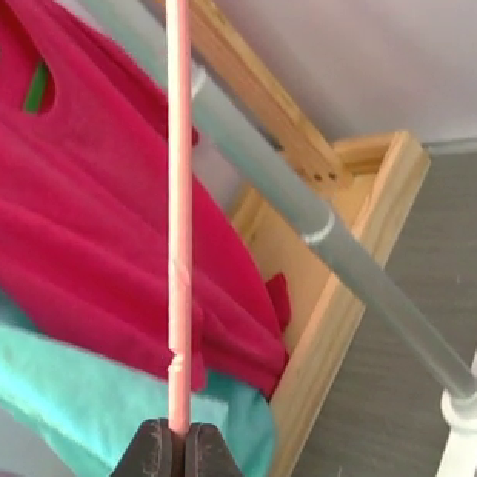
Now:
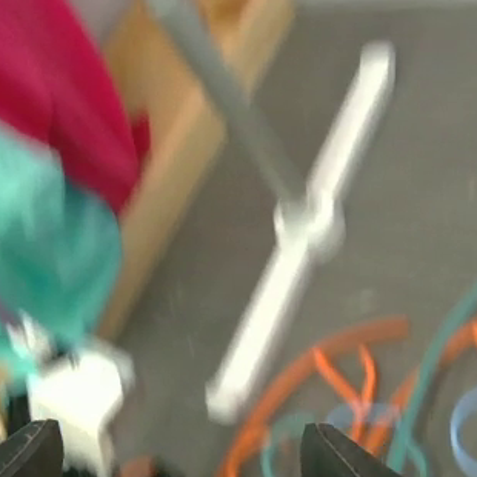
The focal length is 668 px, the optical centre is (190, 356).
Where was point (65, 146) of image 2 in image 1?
[215, 346]
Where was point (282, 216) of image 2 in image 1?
[450, 403]
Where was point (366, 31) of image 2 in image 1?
out of view
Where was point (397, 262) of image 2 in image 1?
out of view
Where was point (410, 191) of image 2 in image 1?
out of view
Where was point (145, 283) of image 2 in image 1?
[300, 466]
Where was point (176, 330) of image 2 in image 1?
out of view
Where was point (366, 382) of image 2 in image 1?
out of view
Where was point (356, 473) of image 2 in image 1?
on the gripper
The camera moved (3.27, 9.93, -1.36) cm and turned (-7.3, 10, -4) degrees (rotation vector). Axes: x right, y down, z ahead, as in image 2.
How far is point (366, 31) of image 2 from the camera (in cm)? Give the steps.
Same point in image 1: out of view, so can't triangulate
Estimated depth ≈ 65.8 cm
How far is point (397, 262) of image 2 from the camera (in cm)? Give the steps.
Same point in image 1: out of view, so can't triangulate
Estimated depth ≈ 52.3 cm
